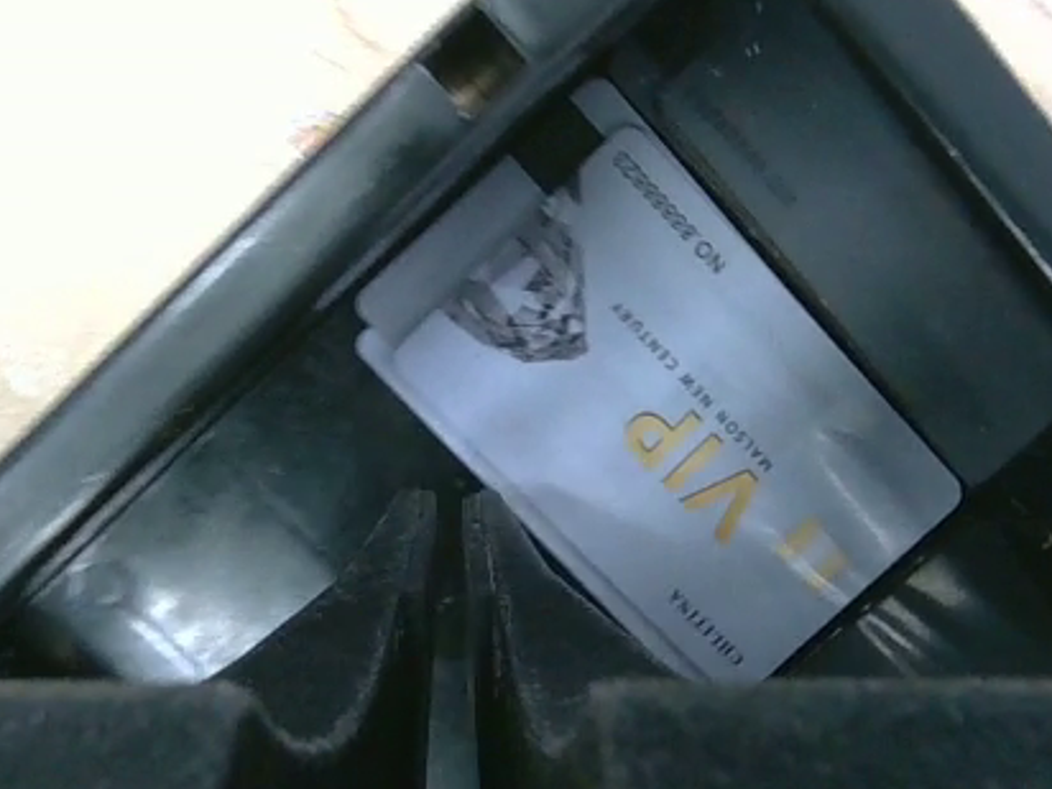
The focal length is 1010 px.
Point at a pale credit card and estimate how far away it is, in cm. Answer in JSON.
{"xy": [624, 371], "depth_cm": 16.2}
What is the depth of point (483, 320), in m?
0.160
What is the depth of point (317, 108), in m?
0.160
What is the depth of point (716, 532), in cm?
16.7
